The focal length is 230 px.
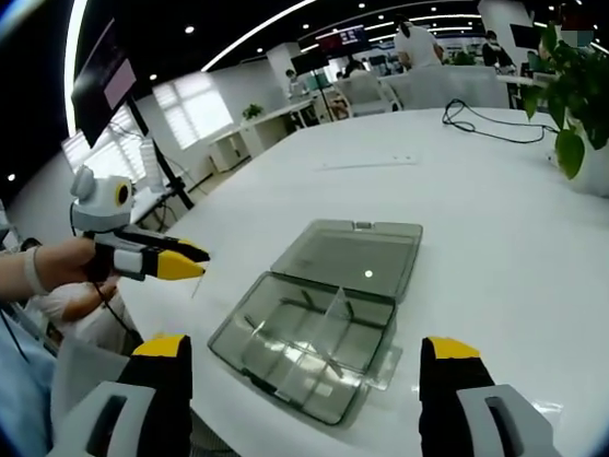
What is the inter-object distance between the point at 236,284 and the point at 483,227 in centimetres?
37.6

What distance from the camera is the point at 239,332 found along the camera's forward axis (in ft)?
0.783

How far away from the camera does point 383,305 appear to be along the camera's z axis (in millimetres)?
189

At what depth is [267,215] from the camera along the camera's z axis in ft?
1.635

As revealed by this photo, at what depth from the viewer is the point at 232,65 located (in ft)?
15.376

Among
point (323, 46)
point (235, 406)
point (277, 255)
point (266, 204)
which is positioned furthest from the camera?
point (323, 46)

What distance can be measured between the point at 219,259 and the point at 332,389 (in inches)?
13.04

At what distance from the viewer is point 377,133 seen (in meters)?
0.706

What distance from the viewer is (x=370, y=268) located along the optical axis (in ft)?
0.804

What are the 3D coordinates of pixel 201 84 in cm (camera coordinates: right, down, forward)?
(-241.1, -340.2, 429.1)

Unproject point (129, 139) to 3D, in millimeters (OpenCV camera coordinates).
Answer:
(-3456, -1801, 3366)

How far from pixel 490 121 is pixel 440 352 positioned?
0.814 m

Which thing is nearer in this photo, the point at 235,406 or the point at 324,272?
the point at 235,406

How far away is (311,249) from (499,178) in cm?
36.6

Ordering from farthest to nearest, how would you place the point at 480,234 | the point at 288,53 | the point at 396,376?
1. the point at 288,53
2. the point at 480,234
3. the point at 396,376

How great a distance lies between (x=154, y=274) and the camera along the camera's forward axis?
0.188m

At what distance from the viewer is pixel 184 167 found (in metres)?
4.339

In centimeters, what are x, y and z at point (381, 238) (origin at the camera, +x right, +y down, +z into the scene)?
(9.5, 1.3, 27.7)

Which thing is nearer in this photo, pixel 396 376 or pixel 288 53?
pixel 396 376

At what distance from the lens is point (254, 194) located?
0.645 meters

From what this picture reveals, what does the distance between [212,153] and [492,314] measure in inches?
202.66

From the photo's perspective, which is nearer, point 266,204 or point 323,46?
point 266,204

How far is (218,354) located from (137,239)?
6.67 inches
